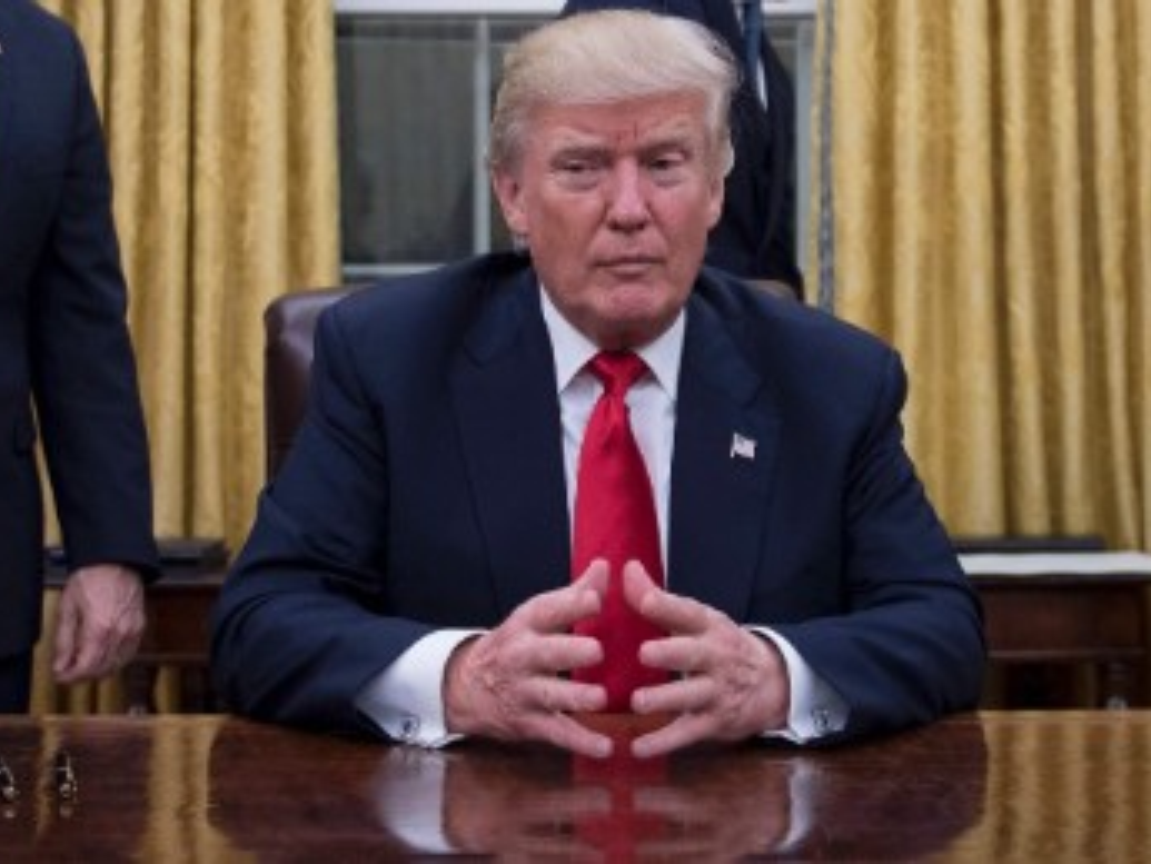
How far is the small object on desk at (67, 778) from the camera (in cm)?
184.2
